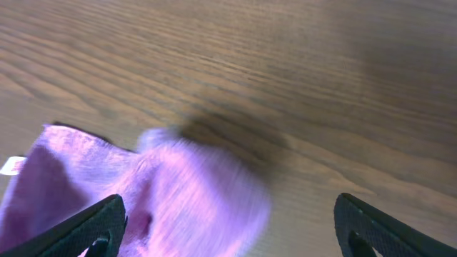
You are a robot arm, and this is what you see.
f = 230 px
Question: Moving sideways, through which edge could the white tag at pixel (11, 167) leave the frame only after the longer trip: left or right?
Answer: right

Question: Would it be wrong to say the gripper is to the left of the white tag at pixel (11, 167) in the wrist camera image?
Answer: yes

